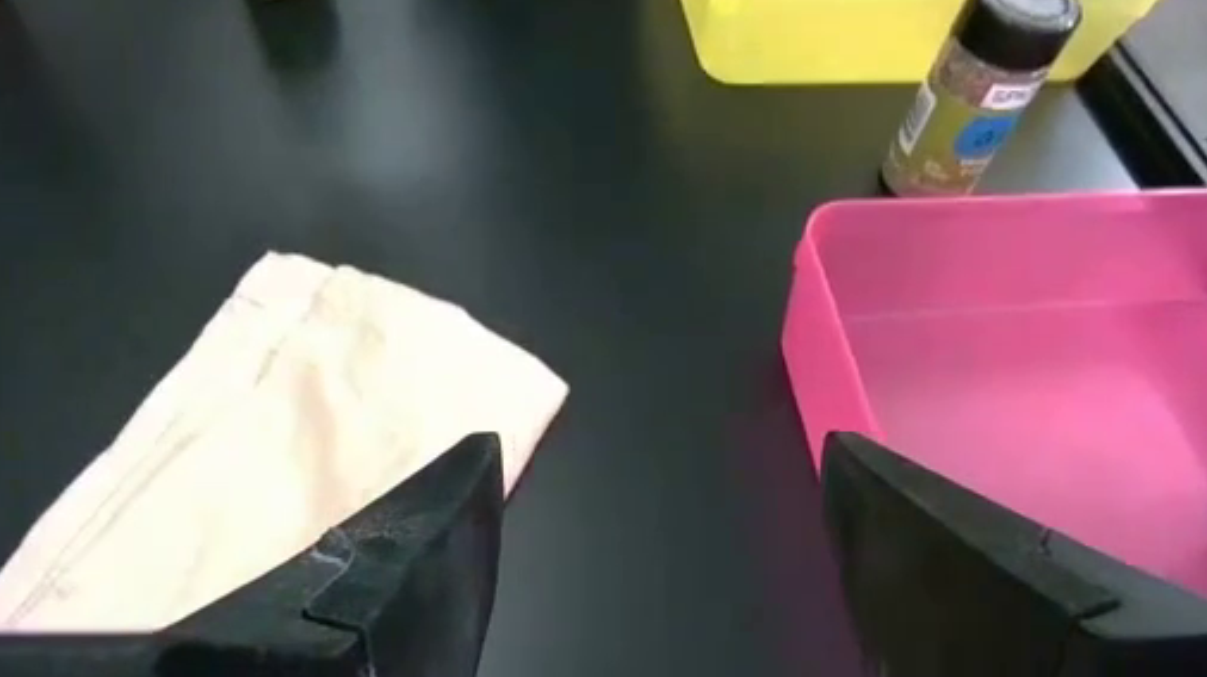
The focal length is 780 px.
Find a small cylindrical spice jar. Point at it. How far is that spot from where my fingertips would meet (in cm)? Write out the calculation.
Where the fingertips would meet: at (681, 470), depth ≈ 10.9 cm
Small cylindrical spice jar: at (1022, 10), depth ≈ 30.8 cm
Forward = object depth − fingertip depth = 30.8 − 10.9 = 19.9 cm
Right of the fingertips ≈ 15.6 cm
Down from the fingertips ≈ -15.0 cm
Total distance = √(forward² + right² + down²) = √(19.9² + 15.6² + (-15.0)²) = 29.4 cm
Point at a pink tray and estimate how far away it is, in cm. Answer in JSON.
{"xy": [1096, 346], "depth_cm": 34.8}
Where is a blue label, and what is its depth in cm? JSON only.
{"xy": [988, 129], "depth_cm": 34.2}
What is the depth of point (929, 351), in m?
0.339
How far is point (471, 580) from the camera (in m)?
0.086
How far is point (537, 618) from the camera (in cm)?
26.7
